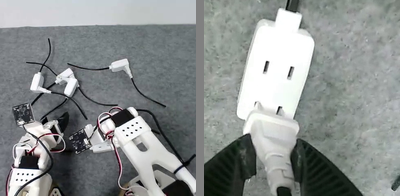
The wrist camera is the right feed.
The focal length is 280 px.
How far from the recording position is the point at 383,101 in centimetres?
16.9

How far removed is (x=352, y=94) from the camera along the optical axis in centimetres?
16.4

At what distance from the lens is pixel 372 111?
0.559ft

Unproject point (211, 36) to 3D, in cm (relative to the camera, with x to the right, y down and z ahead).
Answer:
(-4.5, -3.1, 13.7)

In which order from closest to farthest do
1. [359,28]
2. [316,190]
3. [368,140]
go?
[316,190] < [359,28] < [368,140]

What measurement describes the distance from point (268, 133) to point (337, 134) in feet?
0.211

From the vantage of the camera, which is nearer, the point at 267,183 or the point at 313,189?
the point at 313,189

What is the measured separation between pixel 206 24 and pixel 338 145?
0.347 feet

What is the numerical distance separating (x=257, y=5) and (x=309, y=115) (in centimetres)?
6.9

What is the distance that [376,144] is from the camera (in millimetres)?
182

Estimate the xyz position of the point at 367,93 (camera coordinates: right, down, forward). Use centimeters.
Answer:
(3.8, -0.3, 16.4)

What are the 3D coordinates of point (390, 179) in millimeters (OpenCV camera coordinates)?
(62, 57, 197)

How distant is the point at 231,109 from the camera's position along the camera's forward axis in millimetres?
156

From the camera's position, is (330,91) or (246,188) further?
(246,188)

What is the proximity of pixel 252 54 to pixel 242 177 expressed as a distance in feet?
0.174

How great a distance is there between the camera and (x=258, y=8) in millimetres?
135

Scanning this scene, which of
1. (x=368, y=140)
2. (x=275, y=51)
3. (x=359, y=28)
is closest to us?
(x=275, y=51)

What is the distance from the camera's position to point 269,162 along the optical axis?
0.363ft

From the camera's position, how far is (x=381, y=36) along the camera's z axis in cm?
15.1

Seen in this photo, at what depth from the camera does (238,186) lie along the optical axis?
0.326 feet

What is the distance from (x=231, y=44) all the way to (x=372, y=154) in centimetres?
11.4

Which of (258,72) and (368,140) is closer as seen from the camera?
(258,72)

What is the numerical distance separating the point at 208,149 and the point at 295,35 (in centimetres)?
9.0
